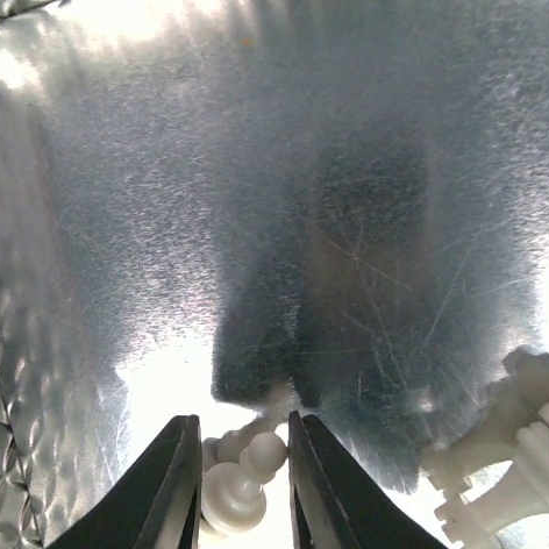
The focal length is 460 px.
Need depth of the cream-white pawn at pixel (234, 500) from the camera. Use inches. 3.7 inches
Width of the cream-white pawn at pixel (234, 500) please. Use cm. 1.2 centimeters
